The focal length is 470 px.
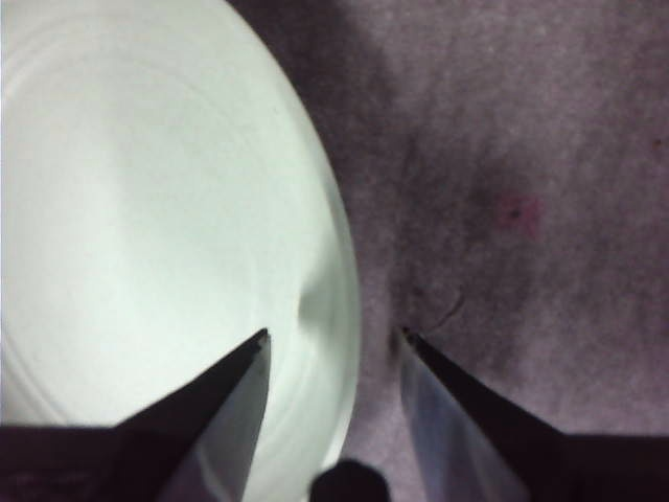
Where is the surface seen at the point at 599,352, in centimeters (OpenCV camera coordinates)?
(6.3, 2.6, 11.7)

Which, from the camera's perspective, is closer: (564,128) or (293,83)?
(564,128)

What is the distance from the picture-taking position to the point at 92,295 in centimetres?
17.5

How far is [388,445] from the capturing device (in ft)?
0.475

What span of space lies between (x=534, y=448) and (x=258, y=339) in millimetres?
72

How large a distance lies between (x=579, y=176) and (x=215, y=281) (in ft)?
0.360

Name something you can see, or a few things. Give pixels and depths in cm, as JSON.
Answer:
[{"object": "green plate", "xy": [147, 208], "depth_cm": 15.9}]

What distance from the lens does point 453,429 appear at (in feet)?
0.310

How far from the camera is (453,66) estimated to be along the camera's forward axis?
118mm

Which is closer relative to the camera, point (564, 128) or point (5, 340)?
point (564, 128)

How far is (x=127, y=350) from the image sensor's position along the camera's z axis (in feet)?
0.573

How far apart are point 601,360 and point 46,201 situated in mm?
187

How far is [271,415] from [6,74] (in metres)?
0.148

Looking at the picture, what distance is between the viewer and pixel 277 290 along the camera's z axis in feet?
0.479

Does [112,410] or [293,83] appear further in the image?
[112,410]

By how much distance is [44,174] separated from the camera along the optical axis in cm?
17.1

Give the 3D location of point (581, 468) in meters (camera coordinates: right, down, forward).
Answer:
(0.028, 0.026, 0.056)

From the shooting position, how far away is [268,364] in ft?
0.402
